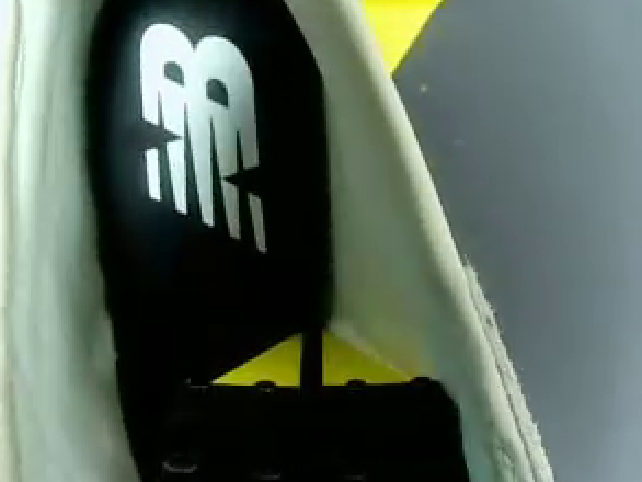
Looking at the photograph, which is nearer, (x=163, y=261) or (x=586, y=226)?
(x=163, y=261)

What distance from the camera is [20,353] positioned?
0.067m

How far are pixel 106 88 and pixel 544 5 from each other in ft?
0.512

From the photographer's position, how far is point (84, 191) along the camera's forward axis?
0.105 meters

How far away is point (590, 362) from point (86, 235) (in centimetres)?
18.2

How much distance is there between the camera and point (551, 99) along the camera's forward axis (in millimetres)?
149

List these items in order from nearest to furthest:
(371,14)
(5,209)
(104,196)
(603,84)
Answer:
(5,209), (371,14), (104,196), (603,84)

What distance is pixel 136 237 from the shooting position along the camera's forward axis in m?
0.115

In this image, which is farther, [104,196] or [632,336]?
[632,336]

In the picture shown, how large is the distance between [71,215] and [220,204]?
0.038 metres

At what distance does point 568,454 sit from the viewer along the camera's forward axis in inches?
6.47

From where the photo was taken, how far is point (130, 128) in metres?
0.108

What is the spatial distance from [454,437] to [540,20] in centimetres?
14.9

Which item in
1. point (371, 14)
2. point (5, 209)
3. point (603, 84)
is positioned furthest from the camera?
point (603, 84)

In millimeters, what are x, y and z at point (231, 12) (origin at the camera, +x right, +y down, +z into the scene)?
(-22, -56, 103)

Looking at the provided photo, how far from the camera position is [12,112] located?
6.4 cm

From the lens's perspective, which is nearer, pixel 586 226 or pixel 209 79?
pixel 209 79

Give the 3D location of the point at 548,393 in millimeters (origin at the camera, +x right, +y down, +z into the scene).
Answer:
(88, 63, 160)

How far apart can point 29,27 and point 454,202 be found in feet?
0.436

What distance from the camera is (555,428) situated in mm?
162

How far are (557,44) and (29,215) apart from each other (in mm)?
175

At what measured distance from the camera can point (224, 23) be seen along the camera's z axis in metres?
0.103

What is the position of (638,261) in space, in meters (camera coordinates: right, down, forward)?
(0.128, 0.014, 0.157)
